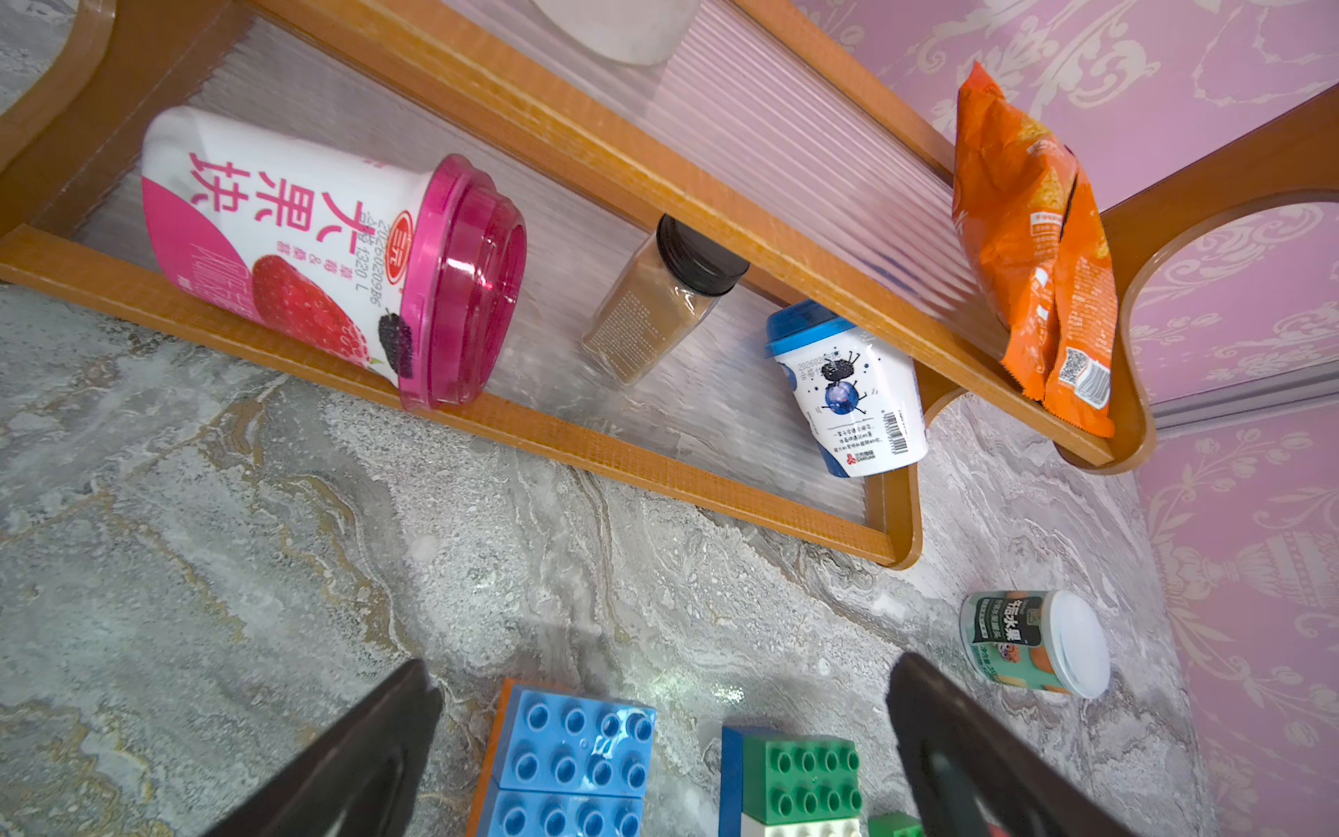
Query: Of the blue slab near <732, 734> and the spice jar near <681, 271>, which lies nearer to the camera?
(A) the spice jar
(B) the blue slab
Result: (A)
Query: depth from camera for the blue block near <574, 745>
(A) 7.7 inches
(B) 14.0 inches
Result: (A)
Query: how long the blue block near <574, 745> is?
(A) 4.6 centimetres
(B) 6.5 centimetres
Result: (B)
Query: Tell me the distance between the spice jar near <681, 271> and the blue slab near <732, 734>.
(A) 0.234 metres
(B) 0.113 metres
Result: (A)
